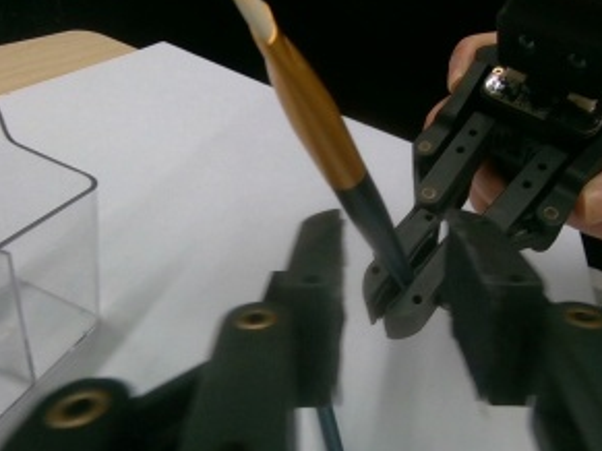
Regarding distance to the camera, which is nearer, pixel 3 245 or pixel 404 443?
pixel 3 245

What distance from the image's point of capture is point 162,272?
270 millimetres

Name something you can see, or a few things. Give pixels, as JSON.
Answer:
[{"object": "shaft", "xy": [313, 116]}]

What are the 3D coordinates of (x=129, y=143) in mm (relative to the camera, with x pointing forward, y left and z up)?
(360, 130, 63)

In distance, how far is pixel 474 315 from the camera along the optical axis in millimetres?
80

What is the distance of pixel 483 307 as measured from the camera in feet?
0.246

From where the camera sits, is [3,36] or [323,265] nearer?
[323,265]

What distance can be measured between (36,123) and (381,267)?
0.313m

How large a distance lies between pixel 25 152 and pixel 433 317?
0.778 feet

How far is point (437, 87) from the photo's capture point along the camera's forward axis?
826 millimetres

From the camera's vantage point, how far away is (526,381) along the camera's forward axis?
74mm

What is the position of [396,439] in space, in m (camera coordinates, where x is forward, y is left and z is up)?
(0.220, -0.048, -0.107)

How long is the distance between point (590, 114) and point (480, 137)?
41 mm

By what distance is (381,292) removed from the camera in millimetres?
145

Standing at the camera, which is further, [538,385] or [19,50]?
[19,50]

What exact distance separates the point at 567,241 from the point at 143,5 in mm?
1024

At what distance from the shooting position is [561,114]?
0.157m

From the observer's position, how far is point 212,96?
0.453m
